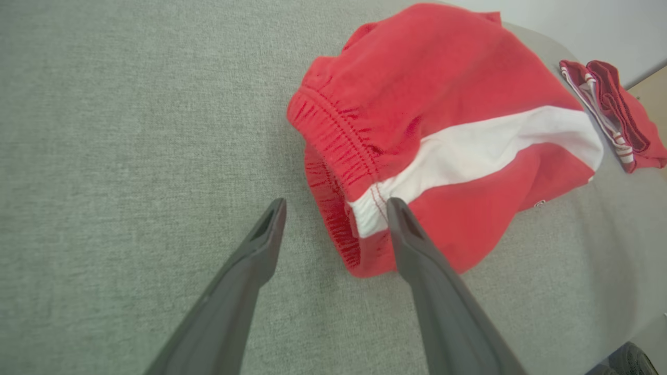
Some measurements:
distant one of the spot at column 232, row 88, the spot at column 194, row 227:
the spot at column 232, row 88
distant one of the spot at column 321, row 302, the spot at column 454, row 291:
the spot at column 321, row 302
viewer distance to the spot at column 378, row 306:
148 millimetres
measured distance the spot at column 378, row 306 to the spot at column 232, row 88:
166 millimetres
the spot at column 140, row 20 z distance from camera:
166 millimetres
